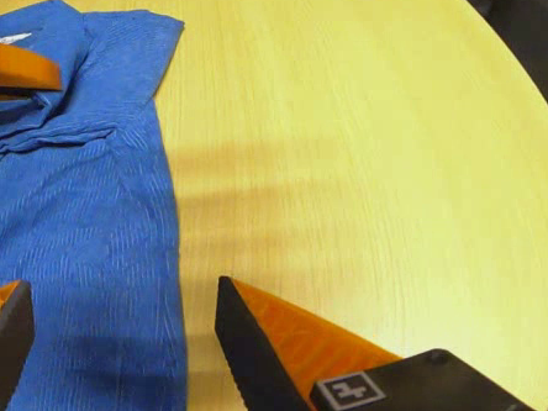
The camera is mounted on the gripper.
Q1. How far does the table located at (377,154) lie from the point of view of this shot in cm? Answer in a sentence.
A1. Looking through the camera, the table located at (377,154) is about 30.3 centimetres away.

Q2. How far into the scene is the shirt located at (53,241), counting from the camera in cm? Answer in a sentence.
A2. The camera is separated from the shirt located at (53,241) by 25.4 centimetres.

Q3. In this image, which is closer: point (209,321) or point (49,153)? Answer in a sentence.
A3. Between point (209,321) and point (49,153), the one more in the foreground is point (209,321).

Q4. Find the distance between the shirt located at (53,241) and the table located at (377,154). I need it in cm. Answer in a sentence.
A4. From the shirt located at (53,241) to the table located at (377,154) it is 25.5 centimetres.

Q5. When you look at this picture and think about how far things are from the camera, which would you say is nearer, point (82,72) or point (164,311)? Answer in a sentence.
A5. Checking point (82,72) against point (164,311), the one with less depth is point (164,311).

